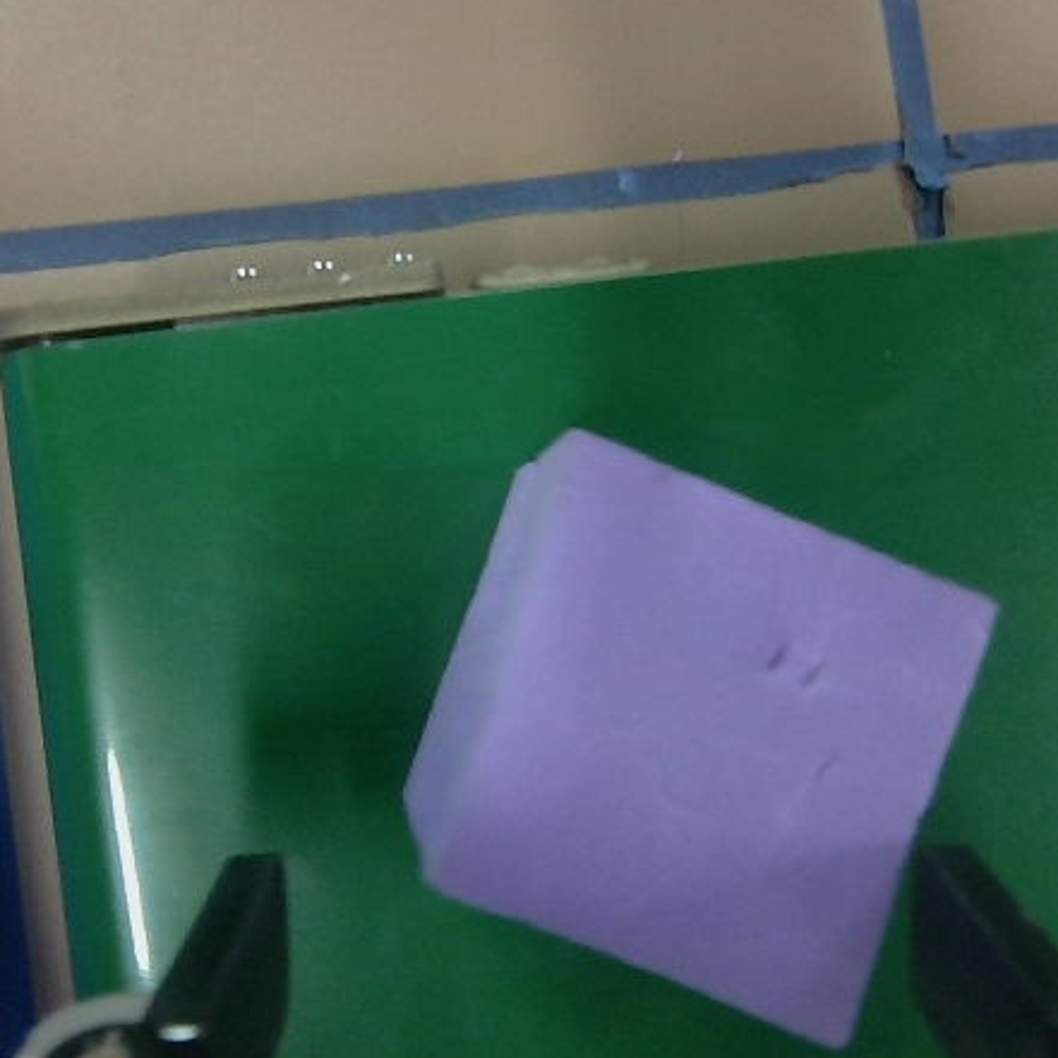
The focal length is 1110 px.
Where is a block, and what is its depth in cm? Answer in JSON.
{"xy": [704, 764], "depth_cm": 14.2}
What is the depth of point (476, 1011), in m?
0.188
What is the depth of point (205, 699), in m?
0.188
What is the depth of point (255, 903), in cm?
12.7
